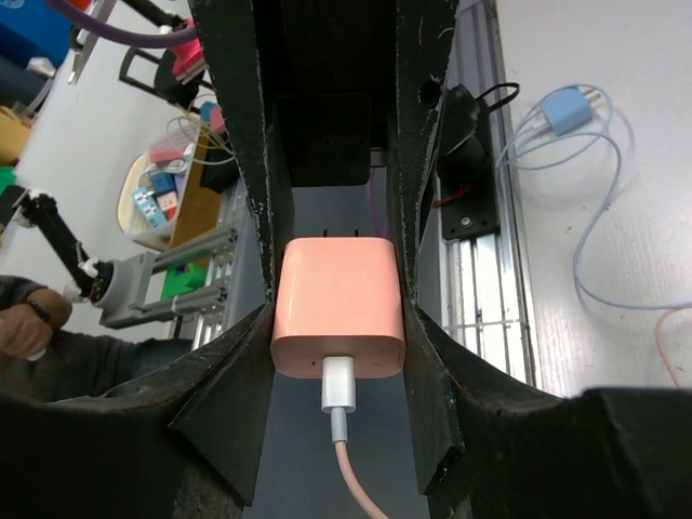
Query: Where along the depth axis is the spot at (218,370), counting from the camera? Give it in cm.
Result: About 8.7 cm.
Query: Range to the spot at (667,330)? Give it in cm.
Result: About 36.4 cm.
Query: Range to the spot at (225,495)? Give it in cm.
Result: The spot at (225,495) sits about 8.9 cm away.
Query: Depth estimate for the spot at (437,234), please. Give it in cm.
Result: 54.5 cm.
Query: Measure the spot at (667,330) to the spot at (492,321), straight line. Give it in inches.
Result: Around 6.1 in, point to point.
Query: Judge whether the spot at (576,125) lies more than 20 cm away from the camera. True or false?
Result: true
